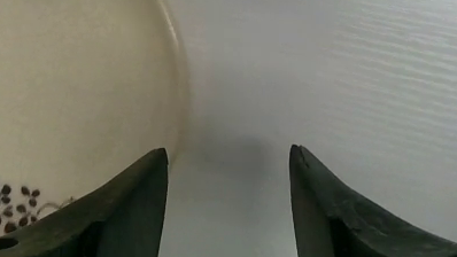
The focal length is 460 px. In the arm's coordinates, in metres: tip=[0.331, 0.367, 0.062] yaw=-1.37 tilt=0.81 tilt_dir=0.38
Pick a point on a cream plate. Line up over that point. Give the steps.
Cream plate: at (13, 52)
Where the gripper would land: (244, 144)
Offset right in the picture: about -0.095 m
Offset up in the picture: about 0.038 m
Picture right, in the arm's axes = (cos(yaw), sin(yaw)) = (cos(-1.37), sin(-1.37)) = (0.199, -0.980)
Picture up, in the arm's axes = (-sin(yaw), cos(yaw)) = (0.980, 0.199)
Move = offset right * picture right + offset up * picture up = -0.095 * (0.199, -0.980) + 0.038 * (0.980, 0.199) = (0.018, 0.101) m
New position = tip + move = (0.331, 0.367) + (0.018, 0.101) = (0.349, 0.468) m
Distance to move = sqrt(0.018^2 + 0.101^2) = 0.103 m
Lined up before the move (within 0.02 m)? 0.103 >= 0.02, so no
